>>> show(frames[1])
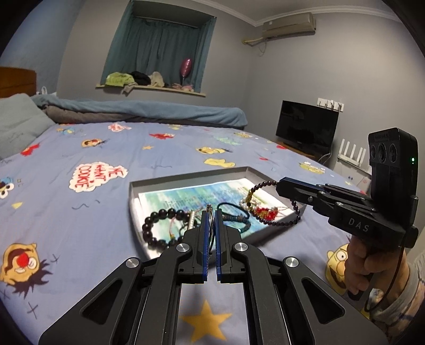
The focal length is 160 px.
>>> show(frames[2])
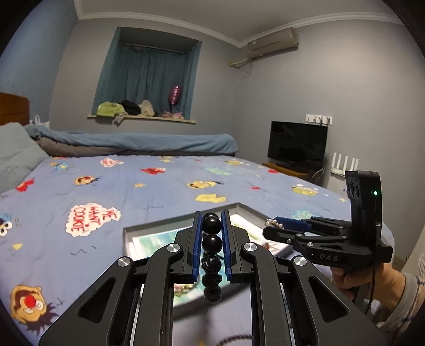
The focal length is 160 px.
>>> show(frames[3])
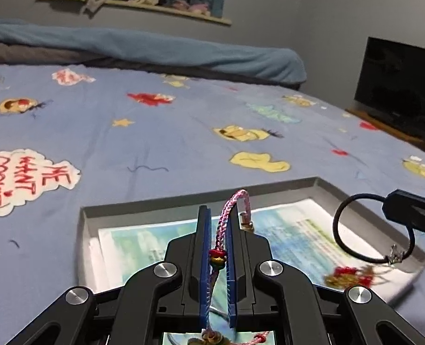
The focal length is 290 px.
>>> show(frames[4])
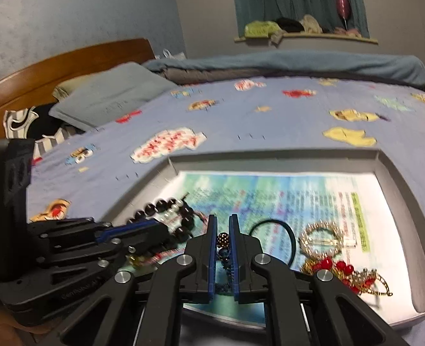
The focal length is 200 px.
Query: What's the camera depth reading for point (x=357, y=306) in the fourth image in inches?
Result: 1.6
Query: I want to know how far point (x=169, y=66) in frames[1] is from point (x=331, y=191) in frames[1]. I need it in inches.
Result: 120.1
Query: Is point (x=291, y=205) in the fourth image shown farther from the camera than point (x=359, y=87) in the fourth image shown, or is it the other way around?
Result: point (x=359, y=87) in the fourth image shown
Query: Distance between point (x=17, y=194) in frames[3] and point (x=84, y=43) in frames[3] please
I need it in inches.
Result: 33.8
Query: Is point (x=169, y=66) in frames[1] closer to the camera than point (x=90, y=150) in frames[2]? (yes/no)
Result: No.
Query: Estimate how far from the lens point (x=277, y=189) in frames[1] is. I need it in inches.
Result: 6.5
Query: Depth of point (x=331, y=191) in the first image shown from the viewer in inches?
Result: 6.0
